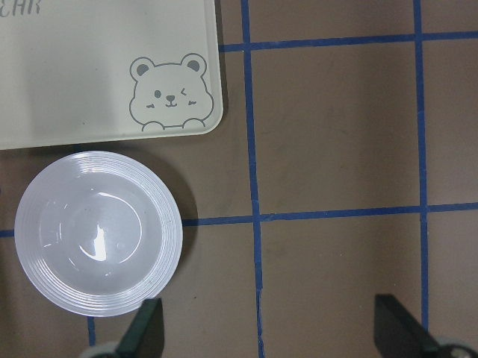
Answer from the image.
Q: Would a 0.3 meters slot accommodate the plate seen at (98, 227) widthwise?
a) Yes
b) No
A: a) Yes
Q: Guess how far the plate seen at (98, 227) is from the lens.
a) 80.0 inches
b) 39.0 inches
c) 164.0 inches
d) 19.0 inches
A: d) 19.0 inches
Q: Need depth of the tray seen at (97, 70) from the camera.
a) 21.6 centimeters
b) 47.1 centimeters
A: b) 47.1 centimeters
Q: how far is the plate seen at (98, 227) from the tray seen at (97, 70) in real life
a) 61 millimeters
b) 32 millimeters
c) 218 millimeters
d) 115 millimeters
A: c) 218 millimeters
